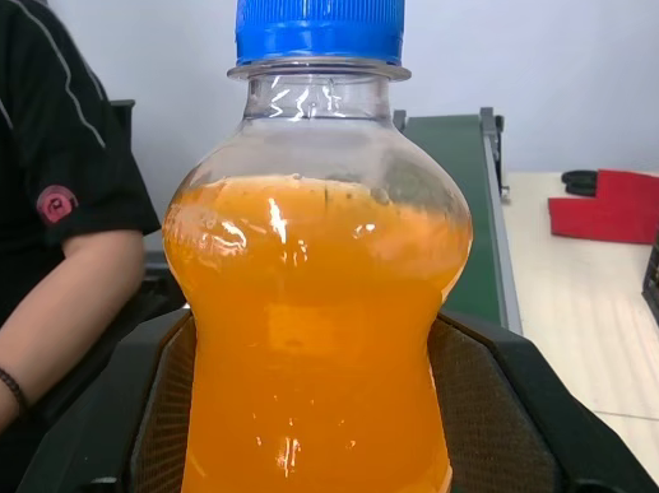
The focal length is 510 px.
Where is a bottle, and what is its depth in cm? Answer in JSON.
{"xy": [319, 236], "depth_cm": 8.4}
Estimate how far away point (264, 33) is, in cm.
8.5
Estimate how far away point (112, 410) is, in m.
0.07
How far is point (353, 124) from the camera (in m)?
0.09
